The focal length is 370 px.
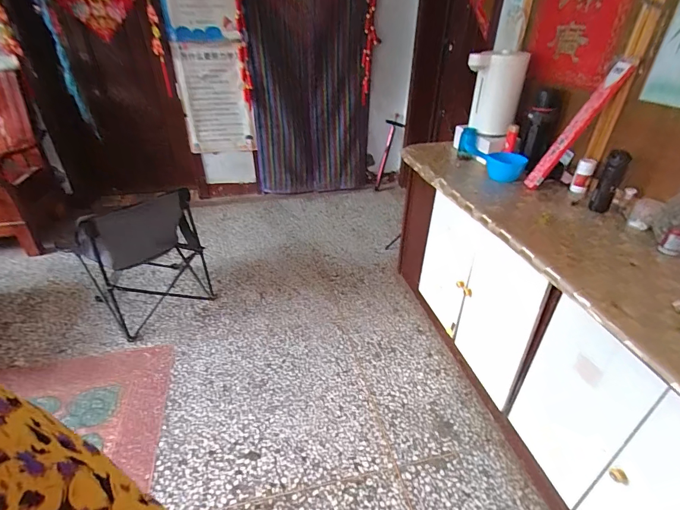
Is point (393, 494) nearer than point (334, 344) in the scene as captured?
Yes

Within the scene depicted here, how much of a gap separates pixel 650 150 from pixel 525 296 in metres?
0.64

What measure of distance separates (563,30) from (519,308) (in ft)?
3.75

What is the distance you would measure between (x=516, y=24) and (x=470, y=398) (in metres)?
1.70

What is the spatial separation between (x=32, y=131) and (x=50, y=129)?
10.1 cm

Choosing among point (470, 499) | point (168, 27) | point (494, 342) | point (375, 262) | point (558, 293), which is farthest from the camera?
point (375, 262)

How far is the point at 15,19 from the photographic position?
1740 mm

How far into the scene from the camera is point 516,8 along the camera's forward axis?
1678 millimetres

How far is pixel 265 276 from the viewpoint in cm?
204.0

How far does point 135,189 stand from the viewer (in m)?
2.49

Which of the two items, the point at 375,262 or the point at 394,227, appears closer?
the point at 375,262

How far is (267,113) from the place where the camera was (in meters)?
2.42

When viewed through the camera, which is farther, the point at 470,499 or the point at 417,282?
the point at 417,282

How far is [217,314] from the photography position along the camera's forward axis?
1782 mm

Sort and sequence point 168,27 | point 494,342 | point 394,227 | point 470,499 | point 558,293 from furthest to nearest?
point 394,227
point 168,27
point 494,342
point 470,499
point 558,293

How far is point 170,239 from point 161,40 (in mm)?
958

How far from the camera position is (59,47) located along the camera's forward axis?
184.2 centimetres

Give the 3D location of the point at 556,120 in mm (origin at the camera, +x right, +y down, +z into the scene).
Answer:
(902, -560, 1526)

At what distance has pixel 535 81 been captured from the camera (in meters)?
1.60

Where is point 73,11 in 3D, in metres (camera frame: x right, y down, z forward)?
(-1.286, -1.174, 1.768)

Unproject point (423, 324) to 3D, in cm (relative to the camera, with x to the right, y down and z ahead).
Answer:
(41.1, 34.1, 180.5)

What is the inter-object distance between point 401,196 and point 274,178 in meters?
1.00

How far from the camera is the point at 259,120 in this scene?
2.36 meters
